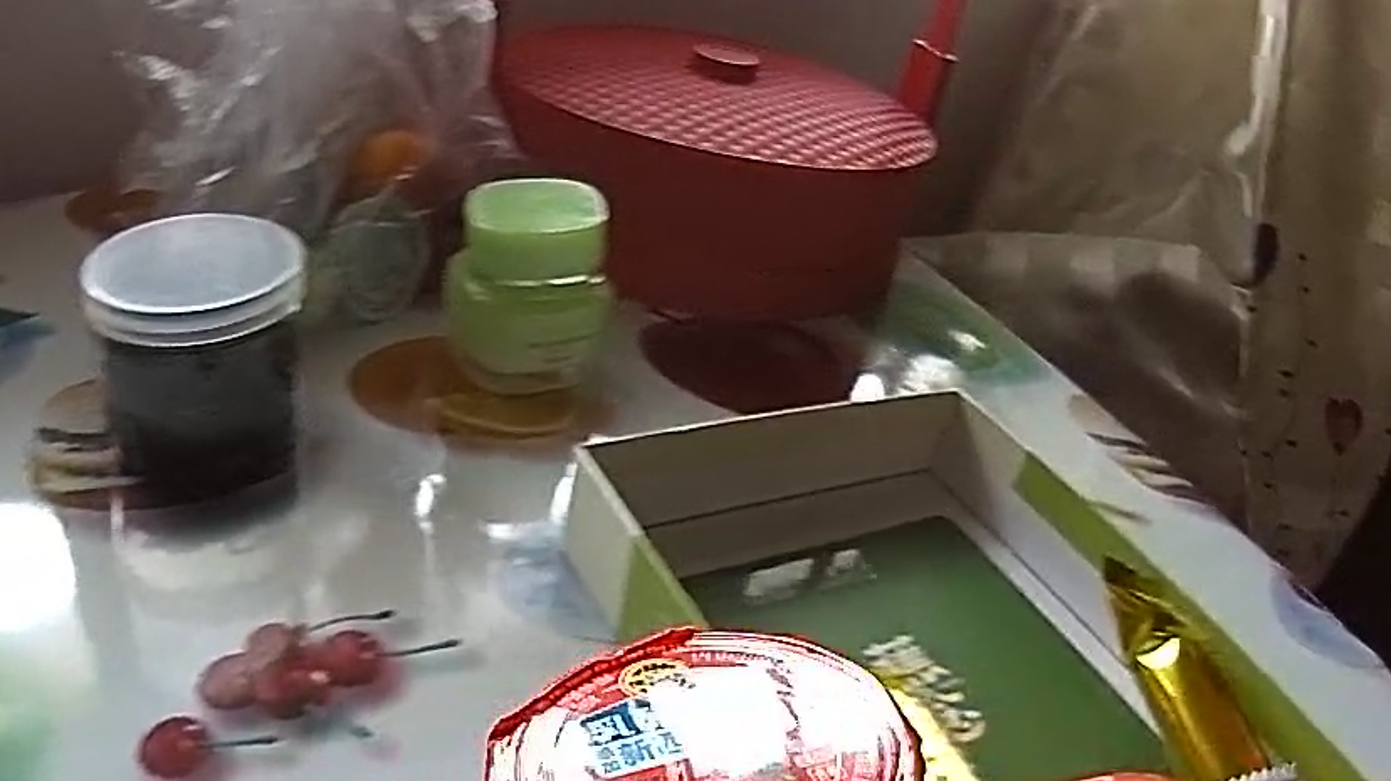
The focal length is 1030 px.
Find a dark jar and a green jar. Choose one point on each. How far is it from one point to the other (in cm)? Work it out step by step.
Dark jar: pixel (195, 361), depth ~ 27.3 cm
Green jar: pixel (531, 286), depth ~ 33.6 cm
Offset across the image ~ 9.6 cm
Depth offset = 33.6 - 27.3 = 6.3 cm
Straight-line distance = sqrt(offset across the image**2 + depth offset**2) = sqrt(9.6**2 + 6.3**2) = 11.5 cm
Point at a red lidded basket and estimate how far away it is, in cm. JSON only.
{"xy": [721, 168], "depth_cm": 39.0}
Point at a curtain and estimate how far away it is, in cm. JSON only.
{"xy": [1259, 84], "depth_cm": 59.6}
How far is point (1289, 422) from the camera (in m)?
0.639
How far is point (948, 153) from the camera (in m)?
0.733
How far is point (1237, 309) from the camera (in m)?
0.630
